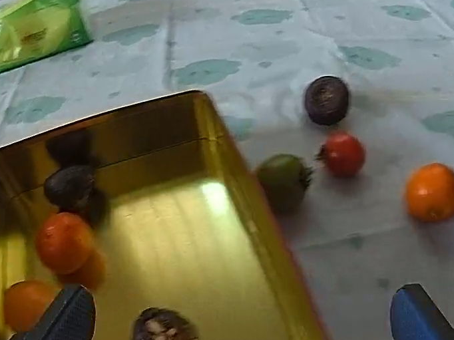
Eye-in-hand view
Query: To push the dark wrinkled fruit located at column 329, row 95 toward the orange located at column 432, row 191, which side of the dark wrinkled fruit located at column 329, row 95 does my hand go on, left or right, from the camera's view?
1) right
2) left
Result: 2
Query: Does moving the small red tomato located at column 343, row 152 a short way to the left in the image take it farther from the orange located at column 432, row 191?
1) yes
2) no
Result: 1
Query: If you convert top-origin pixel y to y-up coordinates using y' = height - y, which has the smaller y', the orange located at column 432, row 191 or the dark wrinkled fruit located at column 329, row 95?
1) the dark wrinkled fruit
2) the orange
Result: 2
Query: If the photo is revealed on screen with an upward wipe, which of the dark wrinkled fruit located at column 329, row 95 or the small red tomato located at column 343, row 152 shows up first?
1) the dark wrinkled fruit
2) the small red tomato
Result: 2
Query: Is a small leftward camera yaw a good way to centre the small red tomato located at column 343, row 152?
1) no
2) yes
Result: 1
